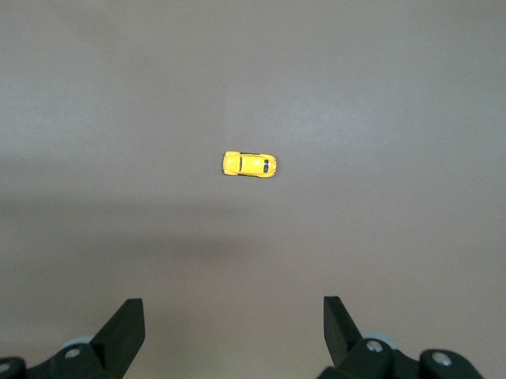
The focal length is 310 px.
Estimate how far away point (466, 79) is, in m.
0.597
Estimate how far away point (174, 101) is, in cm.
62.3
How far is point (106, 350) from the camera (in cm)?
11.4
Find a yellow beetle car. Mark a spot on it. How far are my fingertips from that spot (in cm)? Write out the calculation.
Where the fingertips would meet: pixel (234, 302), depth ≈ 16.4 cm
Yellow beetle car: pixel (238, 163), depth ≈ 59.9 cm
Ahead = object depth - fingertip depth = 59.9 - 16.4 = 43.5 cm
Right of the fingertips ≈ -2.1 cm
Down from the fingertips ≈ -11.2 cm
Distance = √(ahead² + right² + down²) = √(43.5² + (-2.1)² + (-11.2)²) = 45.0 cm
